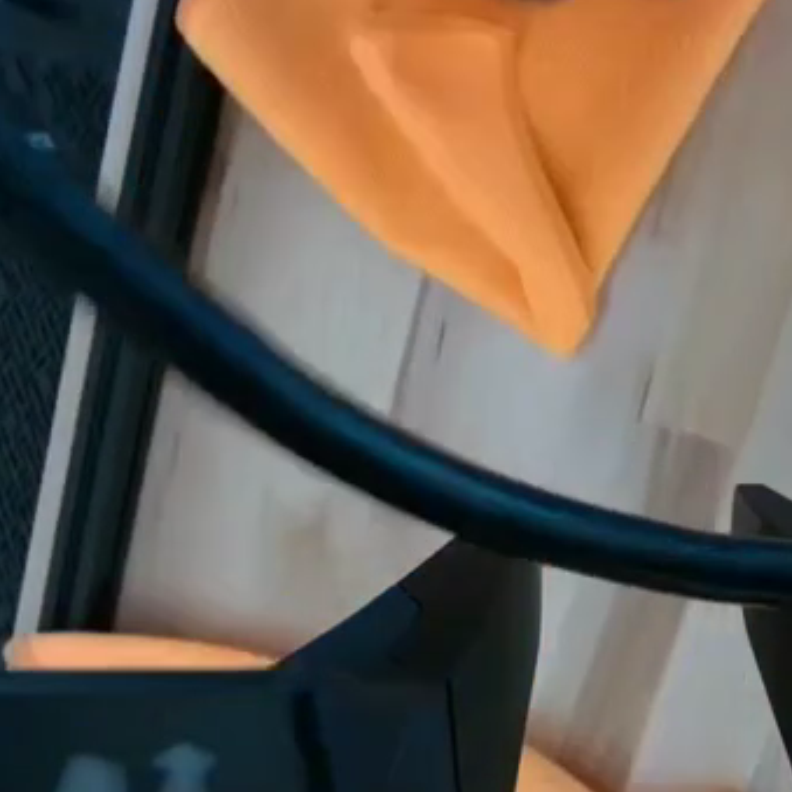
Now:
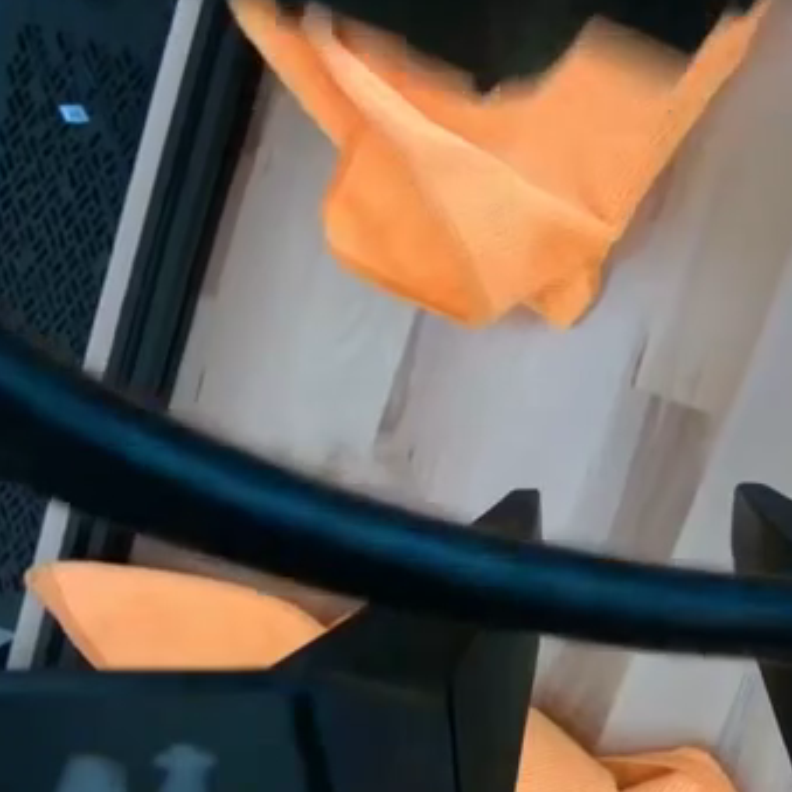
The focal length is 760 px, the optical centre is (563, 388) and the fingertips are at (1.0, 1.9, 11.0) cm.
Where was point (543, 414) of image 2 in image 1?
[545, 454]
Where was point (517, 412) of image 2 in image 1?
[517, 453]
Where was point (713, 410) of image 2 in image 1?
[727, 441]
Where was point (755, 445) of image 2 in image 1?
[774, 473]
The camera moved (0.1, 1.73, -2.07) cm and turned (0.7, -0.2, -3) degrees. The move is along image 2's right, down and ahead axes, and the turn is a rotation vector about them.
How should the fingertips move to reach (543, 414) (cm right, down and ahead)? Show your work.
Same point in image 1: (545, 454)
Lens distortion: small
With the camera's turn undone = (545, 454) rotated by (-0.7, 0.2, 3) degrees = (544, 462)
Disparity in y = 462 - 414 = 48 px
Pixels from centre = 462 - 388 = 74 px
Depth = (focal length · move down - pixels from centre · move ahead) / disparity = (760 · 1.73 - 74 · (-2.07)) / 48 = (1314.8 - (-153.18)) / 48 = 1467.98 / 48 = 30.6 cm
Right of the camera = (x - centre x) · depth / focal length = (543 - 563) · 30.6 / 760 = -0.8 cm
Down from the camera = (y - centre y) · depth / focal length = (414 - 388) · 30.6 / 760 = 1.0 cm
From the fingertips = (right, down, depth) - fingertips = (-0.8, 1.0, 30.6) - (1.0, 1.9, 11.0) = (-1.8, -0.9, 19.6) cm
Between the fingers? no
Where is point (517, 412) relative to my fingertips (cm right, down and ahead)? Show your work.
Same point in image 1: (517, 453)
Lens distortion: small
With the camera's turn undone = (517, 453) rotated by (-0.7, 0.2, 3) degrees = (516, 460)
Disparity in y = 460 - 412 = 48 px
Pixels from centre = 460 - 388 = 72 px
Depth = (focal length · move down - pixels from centre · move ahead) / disparity = (760 · 1.73 - 72 · (-2.07)) / 48 = (1314.8 - (-149.04)) / 48 = 1463.84 / 48 = 30.5 cm
Right of the camera = (x - centre x) · depth / focal length = (517 - 563) · 30.5 / 760 = -1.8 cm
Down from the camera = (y - centre y) · depth / focal length = (412 - 388) · 30.5 / 760 = 1.0 cm
From the fingertips = (right, down, depth) - fingertips = (-1.8, 1.0, 30.5) - (1.0, 1.9, 11.0) = (-2.8, -0.9, 19.5) cm
Between the fingers? no
